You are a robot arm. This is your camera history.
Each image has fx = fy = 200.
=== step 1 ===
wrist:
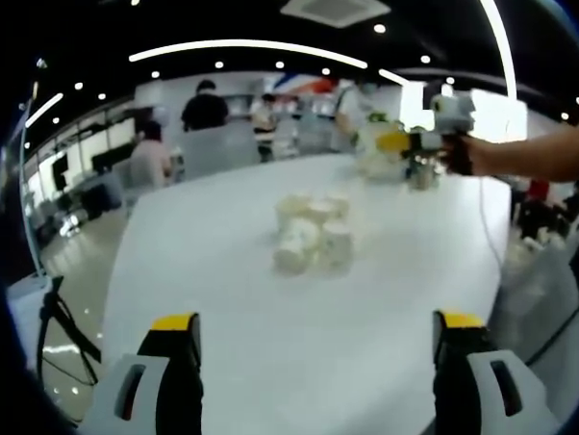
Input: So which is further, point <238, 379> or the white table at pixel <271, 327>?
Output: white table at pixel <271, 327>
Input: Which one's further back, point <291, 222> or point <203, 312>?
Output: point <291, 222>
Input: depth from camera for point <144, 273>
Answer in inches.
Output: 14.0
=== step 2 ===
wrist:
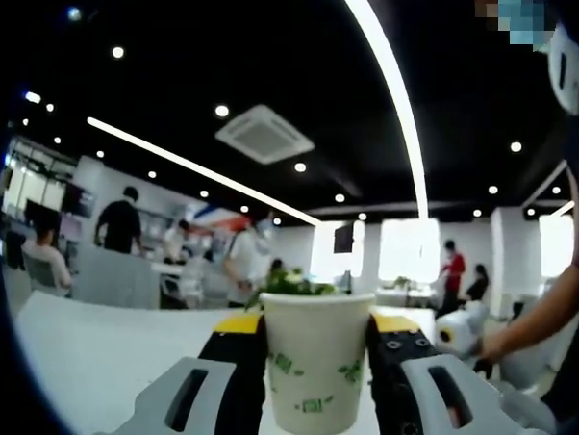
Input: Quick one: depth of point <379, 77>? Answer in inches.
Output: 57.9
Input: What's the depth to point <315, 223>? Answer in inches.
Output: 258.3
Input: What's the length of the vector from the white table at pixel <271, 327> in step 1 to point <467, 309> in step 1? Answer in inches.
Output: 12.7
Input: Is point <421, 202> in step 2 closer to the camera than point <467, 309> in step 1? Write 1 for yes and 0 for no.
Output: 0
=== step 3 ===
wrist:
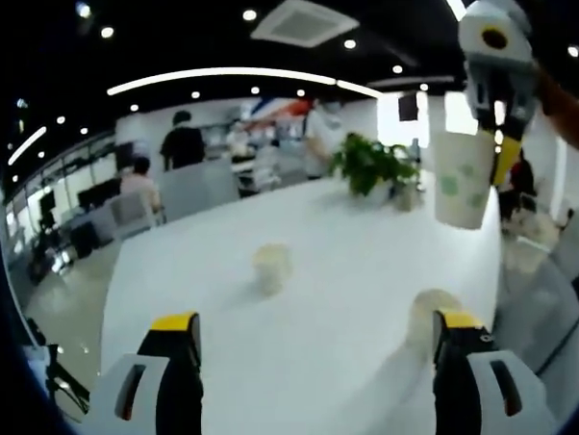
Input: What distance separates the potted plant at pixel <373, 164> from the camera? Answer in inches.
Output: 27.9
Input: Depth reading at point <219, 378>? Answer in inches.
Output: 8.8
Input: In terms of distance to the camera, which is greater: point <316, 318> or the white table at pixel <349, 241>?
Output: white table at pixel <349, 241>
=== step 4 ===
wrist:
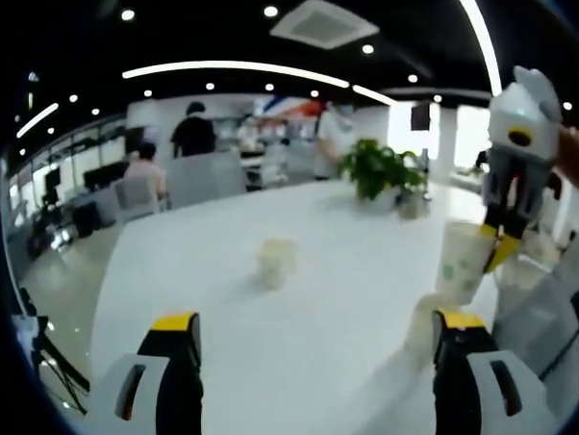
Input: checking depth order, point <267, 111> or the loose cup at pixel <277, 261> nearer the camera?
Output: loose cup at pixel <277, 261>
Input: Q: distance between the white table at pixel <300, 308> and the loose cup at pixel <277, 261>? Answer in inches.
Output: 3.8
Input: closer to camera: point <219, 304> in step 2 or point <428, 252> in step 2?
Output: point <219, 304> in step 2
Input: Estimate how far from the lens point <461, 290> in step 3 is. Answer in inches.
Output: 11.9
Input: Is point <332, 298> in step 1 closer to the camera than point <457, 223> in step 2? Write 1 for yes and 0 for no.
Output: 1
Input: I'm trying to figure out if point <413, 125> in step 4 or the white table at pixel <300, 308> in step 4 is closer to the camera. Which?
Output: white table at pixel <300, 308> in step 4
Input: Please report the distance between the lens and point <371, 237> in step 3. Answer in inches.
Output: 22.6
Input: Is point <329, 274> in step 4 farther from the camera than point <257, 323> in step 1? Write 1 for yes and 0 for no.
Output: 1
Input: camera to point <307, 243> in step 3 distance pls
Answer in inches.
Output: 23.3
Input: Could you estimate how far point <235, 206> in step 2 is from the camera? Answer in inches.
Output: 242.2
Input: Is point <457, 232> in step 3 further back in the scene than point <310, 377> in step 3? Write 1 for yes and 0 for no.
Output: 1
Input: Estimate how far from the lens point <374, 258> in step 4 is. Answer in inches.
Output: 19.3
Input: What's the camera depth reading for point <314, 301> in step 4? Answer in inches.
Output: 14.3
